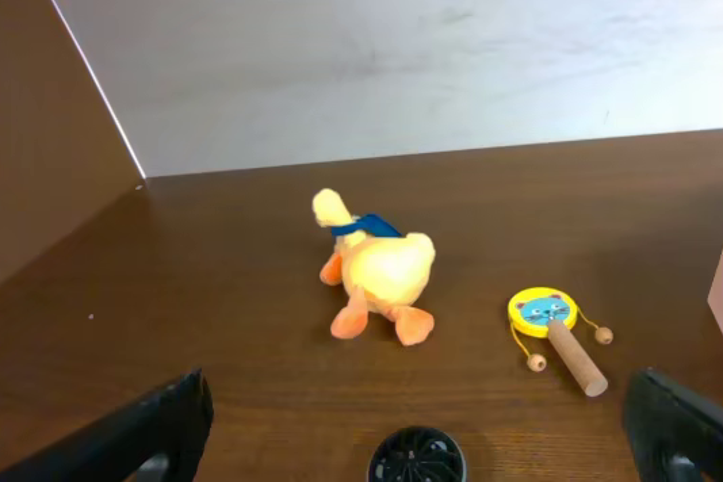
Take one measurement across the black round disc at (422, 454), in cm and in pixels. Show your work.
Real size ≈ 4.8 cm
Opposite edges: (374, 454), (462, 454)
Apparent size = 462 - 374 = 88 px
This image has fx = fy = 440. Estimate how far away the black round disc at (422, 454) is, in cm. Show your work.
Distance from the camera = focal length × real size / apparent size = 440 × 4.8 / 88 = 24.0 cm
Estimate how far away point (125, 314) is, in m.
0.413
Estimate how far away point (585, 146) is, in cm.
57.7
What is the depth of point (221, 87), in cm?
61.6
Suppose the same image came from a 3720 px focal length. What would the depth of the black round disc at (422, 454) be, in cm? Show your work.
Distance from the camera = focal length × real size / apparent size = 3720 × 4.8 / 88 = 202.9 cm
